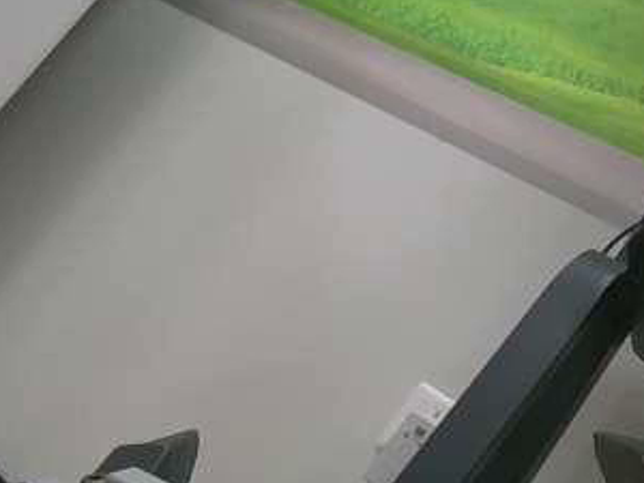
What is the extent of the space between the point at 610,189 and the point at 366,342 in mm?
318

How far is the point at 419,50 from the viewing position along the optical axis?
1072 millimetres

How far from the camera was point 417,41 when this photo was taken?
42.40 inches

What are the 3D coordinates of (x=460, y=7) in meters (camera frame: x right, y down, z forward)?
(0.179, -0.301, 1.079)

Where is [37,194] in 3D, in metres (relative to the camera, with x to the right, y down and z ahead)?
(-0.390, -0.064, 1.173)

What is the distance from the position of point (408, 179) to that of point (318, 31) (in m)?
0.273

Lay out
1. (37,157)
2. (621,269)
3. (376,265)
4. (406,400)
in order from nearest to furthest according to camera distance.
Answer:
(621,269), (406,400), (376,265), (37,157)

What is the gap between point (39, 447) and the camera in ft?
3.313

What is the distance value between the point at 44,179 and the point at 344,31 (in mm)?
461

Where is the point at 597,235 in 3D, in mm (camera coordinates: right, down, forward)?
(298, -7, 897)

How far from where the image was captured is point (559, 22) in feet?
3.357

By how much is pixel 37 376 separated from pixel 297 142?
0.435m

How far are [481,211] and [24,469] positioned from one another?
24.23 inches

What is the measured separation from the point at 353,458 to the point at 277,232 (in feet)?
0.957

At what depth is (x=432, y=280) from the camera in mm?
937

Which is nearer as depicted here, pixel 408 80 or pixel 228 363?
pixel 228 363

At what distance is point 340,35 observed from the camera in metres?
1.121

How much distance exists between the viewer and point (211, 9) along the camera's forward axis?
1.212 meters

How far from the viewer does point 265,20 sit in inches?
46.19

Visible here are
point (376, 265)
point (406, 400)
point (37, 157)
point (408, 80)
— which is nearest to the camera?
point (406, 400)

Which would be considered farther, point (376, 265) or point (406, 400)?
point (376, 265)

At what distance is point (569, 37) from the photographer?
1.010 m

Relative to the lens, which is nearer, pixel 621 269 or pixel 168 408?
pixel 621 269
